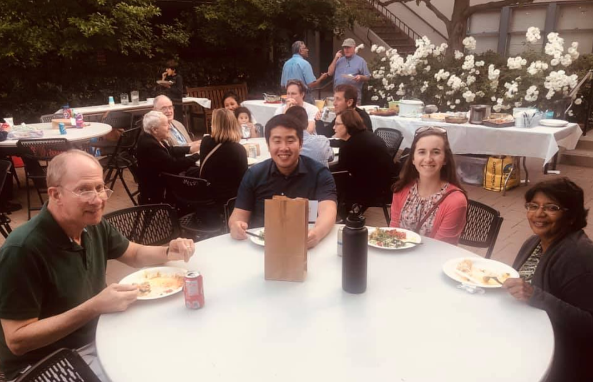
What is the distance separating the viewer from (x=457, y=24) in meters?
9.38

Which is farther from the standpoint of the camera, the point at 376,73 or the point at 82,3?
the point at 82,3

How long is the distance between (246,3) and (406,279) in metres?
11.2

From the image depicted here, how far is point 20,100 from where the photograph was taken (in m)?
9.03

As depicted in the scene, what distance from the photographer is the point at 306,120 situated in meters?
4.14

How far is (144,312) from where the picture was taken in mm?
1578

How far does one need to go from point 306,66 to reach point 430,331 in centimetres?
700

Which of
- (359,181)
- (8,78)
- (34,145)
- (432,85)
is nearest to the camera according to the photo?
(359,181)

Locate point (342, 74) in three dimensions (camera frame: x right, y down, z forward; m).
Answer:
(0.85, -2.15, 8.45)

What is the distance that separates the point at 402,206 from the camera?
2639mm

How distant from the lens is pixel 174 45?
11.2 meters

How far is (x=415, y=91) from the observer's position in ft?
24.4

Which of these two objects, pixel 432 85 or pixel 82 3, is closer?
pixel 432 85

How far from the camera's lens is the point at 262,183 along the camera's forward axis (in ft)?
8.63

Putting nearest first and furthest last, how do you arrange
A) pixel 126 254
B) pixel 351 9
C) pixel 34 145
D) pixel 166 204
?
pixel 126 254 < pixel 166 204 < pixel 34 145 < pixel 351 9

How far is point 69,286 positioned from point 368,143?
272 centimetres

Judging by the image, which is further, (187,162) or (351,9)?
(351,9)

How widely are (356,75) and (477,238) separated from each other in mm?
6048

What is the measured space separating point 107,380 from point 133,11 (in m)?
9.35

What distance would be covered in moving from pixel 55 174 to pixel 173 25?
11.1 metres

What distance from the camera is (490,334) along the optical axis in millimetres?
1441

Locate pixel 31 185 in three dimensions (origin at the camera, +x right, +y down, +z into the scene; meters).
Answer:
(-3.79, -0.08, 6.55)

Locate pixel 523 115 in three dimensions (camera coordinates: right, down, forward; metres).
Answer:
(2.69, -0.90, 5.45)
